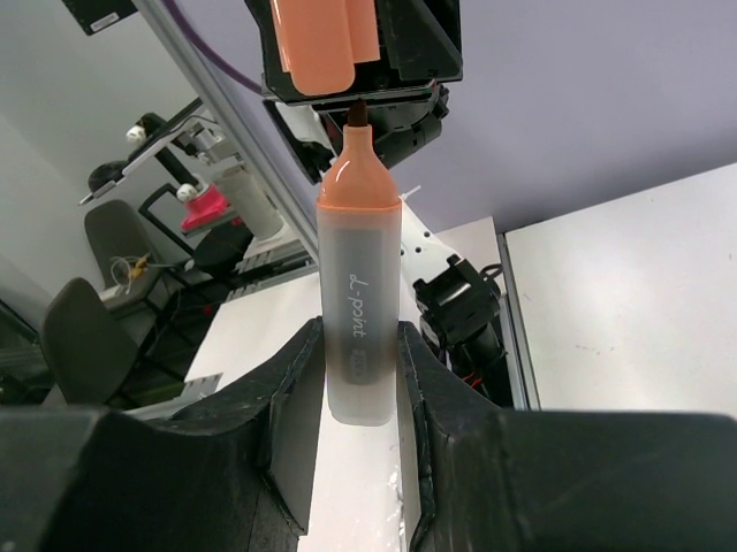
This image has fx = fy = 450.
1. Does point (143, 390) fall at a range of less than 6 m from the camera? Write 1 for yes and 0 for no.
1
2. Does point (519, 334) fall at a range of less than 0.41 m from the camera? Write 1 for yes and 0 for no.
0
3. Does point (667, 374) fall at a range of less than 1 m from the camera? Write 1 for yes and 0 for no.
1
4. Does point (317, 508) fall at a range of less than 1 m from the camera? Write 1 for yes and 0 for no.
1
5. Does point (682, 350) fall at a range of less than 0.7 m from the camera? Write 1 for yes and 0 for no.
1
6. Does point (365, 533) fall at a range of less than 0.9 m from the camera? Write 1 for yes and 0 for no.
1
